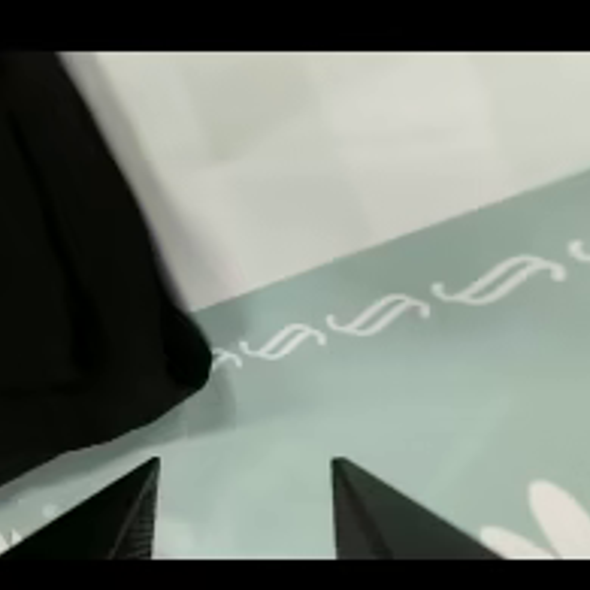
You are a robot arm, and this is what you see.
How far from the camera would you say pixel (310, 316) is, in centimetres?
Looks like 22.9 cm.
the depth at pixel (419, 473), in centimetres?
The depth is 22.3 cm.
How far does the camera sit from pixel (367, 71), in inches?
I'd say 7.7 in.
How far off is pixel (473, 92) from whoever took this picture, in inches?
I'd say 7.2 in.
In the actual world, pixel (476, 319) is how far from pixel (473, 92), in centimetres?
6.1 cm
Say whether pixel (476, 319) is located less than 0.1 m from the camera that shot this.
no
